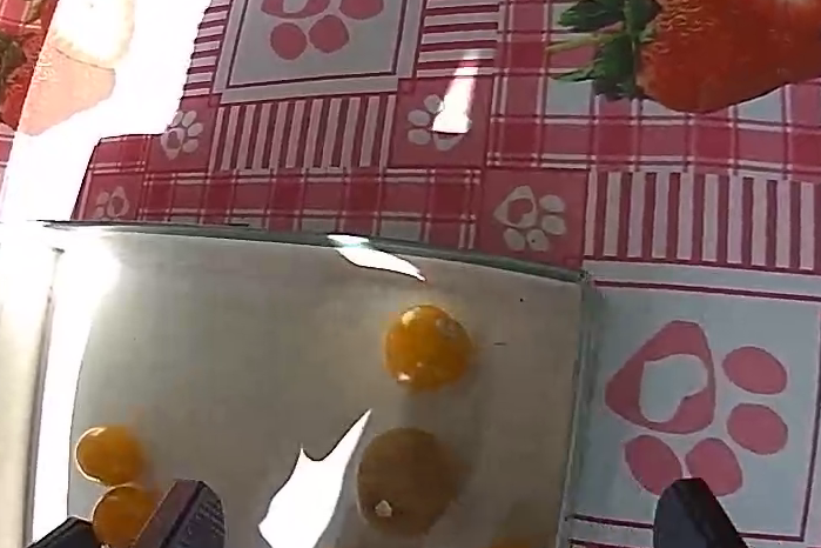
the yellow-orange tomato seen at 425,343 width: 2.2 centimeters
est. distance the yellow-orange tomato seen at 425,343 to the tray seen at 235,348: 7.1 centimeters
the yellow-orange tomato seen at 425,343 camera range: 18.0 centimeters
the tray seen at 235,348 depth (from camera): 21.8 centimeters
